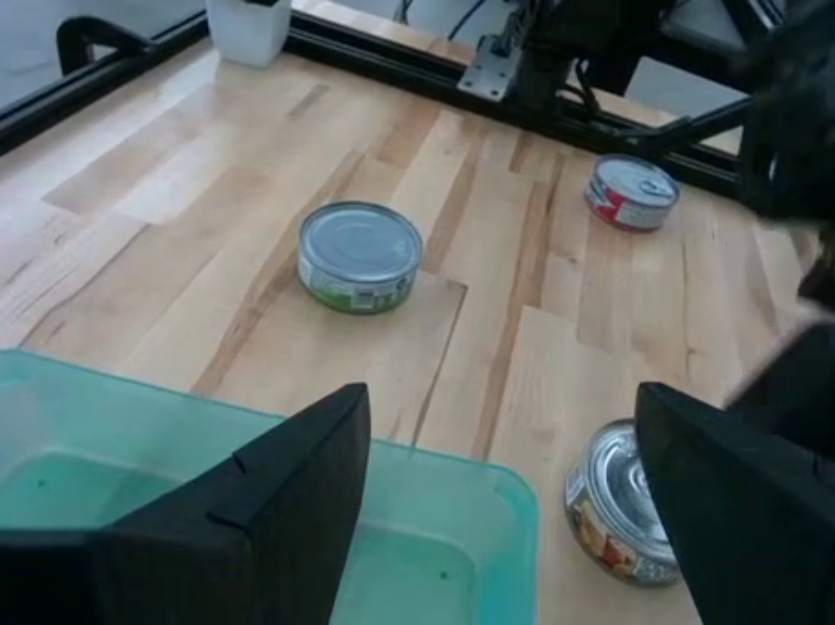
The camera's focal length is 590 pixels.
Not the length, the width: how wide is the can at (359,238)? Roughly is fine.
Answer:
8 centimetres
Let me know the depth of the can at (359,238). Roughly is fine.
Answer:
41 centimetres
